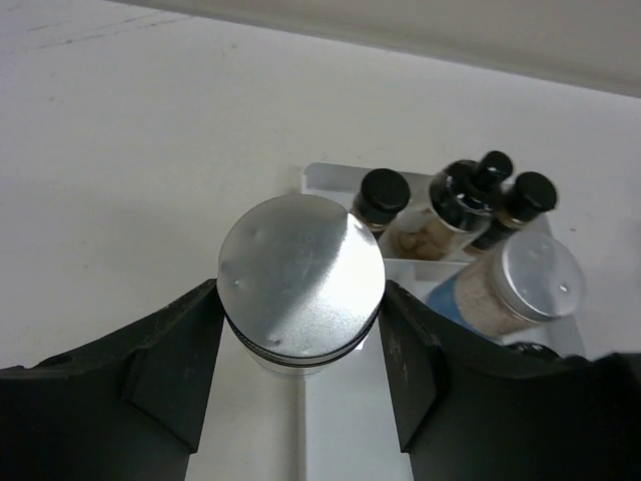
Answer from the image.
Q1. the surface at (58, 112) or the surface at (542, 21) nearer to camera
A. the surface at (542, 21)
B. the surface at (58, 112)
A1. B

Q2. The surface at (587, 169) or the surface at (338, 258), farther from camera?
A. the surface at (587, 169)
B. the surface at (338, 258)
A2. A

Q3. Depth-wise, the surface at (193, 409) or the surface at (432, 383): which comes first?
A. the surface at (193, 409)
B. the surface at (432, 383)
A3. B

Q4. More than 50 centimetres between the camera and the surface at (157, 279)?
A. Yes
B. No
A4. B

